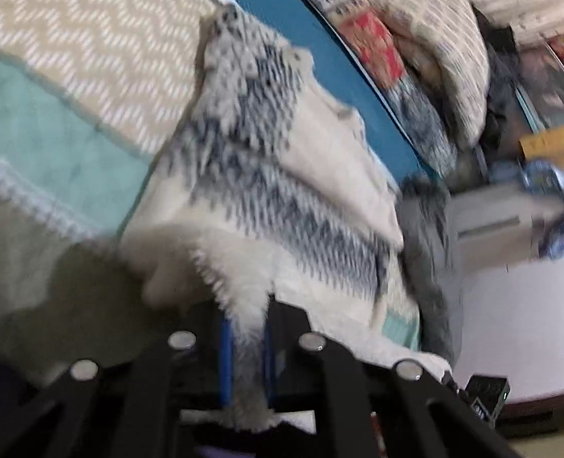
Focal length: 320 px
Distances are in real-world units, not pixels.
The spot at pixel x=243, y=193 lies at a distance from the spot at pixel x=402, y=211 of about 43.3 cm.
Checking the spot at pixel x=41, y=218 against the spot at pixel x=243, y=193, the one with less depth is the spot at pixel x=41, y=218.
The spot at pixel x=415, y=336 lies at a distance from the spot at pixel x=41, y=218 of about 63.3 cm.
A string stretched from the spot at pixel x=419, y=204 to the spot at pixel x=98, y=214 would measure 60.1 cm.
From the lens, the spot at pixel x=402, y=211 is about 60.9 cm away.
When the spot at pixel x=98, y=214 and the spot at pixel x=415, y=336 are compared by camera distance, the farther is the spot at pixel x=415, y=336.
